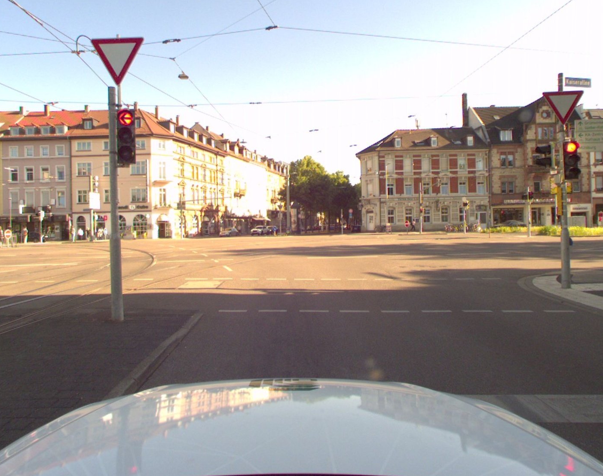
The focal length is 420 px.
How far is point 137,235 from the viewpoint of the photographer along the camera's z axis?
186ft

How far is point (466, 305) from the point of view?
303 inches

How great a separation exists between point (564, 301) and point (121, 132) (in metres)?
8.32

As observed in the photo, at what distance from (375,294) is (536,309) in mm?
2798

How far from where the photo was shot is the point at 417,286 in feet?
31.8

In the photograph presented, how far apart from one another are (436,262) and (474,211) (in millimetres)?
47869

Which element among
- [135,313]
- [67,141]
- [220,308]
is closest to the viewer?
[135,313]

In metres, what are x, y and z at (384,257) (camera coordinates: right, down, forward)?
(3.24, 0.73, 16.78)

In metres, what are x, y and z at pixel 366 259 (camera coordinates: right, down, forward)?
(2.40, 0.78, 15.83)

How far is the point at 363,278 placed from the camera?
1107cm

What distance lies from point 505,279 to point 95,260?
1498 centimetres

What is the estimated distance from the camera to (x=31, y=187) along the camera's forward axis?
55.9m

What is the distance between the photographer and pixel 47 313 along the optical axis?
666 centimetres

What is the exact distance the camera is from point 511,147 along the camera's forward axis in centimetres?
5837

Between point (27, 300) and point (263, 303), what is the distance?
4.65 m

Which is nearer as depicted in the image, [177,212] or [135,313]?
[135,313]

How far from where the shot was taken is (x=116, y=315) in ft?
20.4

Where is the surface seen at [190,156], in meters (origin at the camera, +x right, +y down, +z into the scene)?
(-17.33, -12.45, 63.04)

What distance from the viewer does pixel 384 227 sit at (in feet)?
190

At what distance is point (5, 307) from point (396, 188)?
5468 cm

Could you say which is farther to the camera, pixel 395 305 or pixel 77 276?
pixel 77 276

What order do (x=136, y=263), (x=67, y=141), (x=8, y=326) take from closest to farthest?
(x=8, y=326) → (x=136, y=263) → (x=67, y=141)

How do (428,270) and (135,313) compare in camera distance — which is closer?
(135,313)
